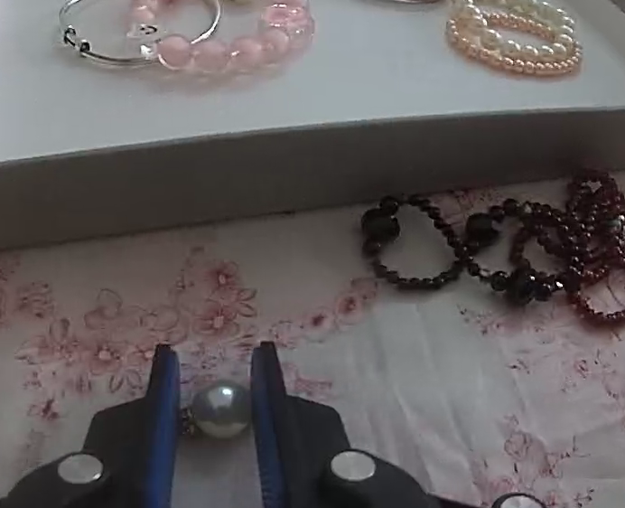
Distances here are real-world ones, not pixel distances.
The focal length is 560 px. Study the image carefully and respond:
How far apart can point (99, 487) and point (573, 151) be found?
0.169 m

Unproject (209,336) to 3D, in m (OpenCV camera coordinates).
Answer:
(-0.025, 0.020, 0.134)

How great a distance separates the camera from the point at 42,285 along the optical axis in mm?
134

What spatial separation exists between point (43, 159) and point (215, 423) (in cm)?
7.1

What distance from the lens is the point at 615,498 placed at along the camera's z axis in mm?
120

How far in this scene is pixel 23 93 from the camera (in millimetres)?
178

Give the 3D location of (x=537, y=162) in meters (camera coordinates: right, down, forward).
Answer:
(0.075, -0.029, 0.170)

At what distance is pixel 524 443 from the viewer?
127mm

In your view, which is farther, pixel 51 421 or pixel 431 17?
pixel 431 17

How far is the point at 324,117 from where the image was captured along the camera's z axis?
186mm

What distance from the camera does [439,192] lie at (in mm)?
169

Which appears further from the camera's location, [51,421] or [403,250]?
[403,250]

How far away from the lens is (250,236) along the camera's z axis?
15.4 cm

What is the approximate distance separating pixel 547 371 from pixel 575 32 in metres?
0.206

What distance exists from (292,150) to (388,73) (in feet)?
0.301

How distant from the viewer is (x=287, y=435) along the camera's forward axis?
0.297 ft

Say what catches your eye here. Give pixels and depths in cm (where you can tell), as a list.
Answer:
- thin silver bangle (118, 37)
- shallow grey tray (308, 168): 14.3 cm
- pink bead bracelet (245, 23)
- pearl ring (222, 409)
